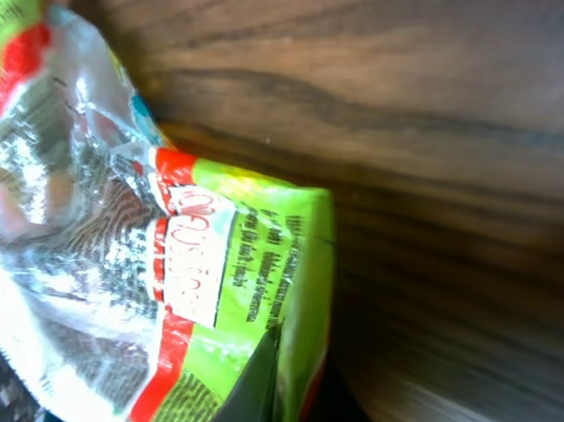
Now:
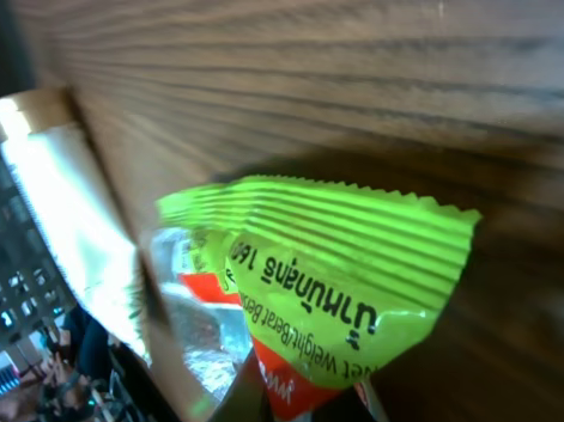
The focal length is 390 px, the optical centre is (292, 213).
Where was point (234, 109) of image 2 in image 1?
out of view
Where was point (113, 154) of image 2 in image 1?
hidden
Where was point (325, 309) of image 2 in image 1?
moved
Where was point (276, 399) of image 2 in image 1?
on the gripper
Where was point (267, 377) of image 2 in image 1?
on the gripper
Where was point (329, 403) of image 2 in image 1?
on the gripper
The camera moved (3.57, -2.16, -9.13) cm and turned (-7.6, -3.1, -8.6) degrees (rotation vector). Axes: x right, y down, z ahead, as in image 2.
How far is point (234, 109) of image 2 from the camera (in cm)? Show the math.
Match in image 1: out of view, so can't triangulate
Estimated depth ≈ 14.4 cm
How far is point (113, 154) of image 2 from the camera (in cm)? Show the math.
Match in image 1: hidden, so can't triangulate
Estimated depth ≈ 26.3 cm
